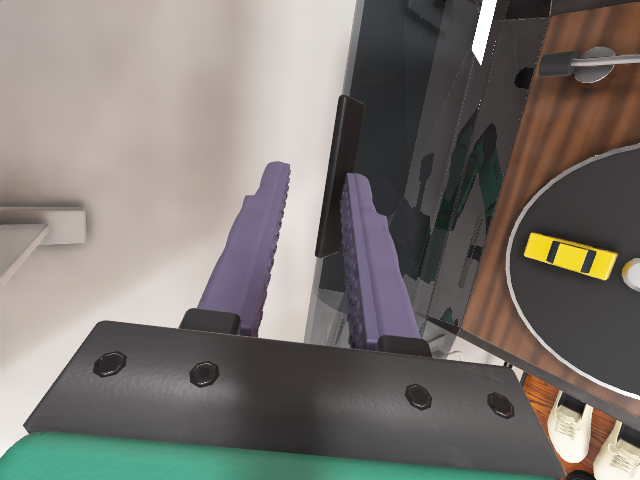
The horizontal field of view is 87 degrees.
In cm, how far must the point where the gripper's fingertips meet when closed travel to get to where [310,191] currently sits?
19.9

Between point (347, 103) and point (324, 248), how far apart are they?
7.0 cm

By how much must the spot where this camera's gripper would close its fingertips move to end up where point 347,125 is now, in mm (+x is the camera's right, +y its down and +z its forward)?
(15, -26, -7)

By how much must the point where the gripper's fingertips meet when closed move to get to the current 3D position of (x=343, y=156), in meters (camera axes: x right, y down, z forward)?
(0.013, -0.013, -0.003)

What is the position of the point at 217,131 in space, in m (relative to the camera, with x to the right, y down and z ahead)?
(-0.086, -0.091, 0.279)

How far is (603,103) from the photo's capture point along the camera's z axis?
331 mm

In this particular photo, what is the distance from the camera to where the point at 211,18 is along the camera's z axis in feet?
0.825

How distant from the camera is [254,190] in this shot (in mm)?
318

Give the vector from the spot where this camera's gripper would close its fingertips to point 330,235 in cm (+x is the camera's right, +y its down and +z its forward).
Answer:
(0.7, 2.6, 0.8)

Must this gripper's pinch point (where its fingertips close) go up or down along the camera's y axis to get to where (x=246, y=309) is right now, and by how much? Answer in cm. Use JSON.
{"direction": "down", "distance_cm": 4.5}

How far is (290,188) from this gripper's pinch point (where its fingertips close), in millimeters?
183

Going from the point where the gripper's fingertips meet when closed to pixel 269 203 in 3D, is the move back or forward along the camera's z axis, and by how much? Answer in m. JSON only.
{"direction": "back", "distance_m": 0.042}

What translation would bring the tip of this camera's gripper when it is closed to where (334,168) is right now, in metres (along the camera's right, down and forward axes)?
(0.009, -0.006, -0.005)

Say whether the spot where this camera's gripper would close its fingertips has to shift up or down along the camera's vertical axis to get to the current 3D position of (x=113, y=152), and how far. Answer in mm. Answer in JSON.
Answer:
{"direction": "up", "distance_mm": 34}

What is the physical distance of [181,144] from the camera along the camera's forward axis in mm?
264

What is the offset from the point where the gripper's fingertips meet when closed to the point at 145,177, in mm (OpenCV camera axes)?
(-131, -19, 88)

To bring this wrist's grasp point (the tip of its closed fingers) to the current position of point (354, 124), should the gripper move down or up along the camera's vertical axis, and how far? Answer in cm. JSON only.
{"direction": "up", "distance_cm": 2.9}

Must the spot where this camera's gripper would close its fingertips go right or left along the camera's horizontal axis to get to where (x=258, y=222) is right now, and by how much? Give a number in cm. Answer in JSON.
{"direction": "left", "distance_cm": 1.9}
